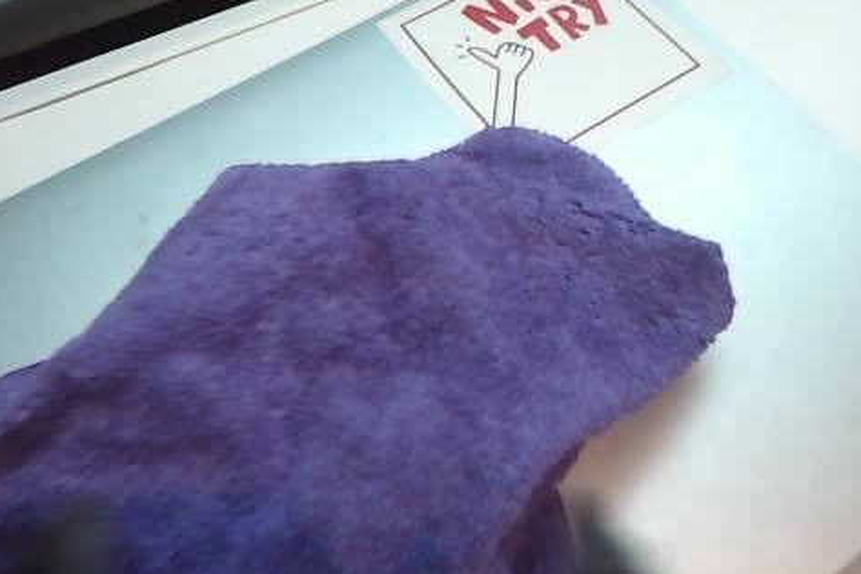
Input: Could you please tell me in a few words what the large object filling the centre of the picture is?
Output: A purple fuzzy cloth
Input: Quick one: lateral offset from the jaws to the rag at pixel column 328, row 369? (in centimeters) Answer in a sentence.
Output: Relative to the jaws, the side-to-side position of the rag at pixel column 328, row 369 is 1.2 centimetres left.
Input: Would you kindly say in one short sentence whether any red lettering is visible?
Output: Yes, there is red lettering in view.
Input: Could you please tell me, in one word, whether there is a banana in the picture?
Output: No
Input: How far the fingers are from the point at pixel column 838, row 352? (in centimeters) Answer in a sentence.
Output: The point at pixel column 838, row 352 lies roughly 19.6 centimetres from the fingertips.
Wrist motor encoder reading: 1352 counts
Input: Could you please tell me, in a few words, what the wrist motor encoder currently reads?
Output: 1352 counts
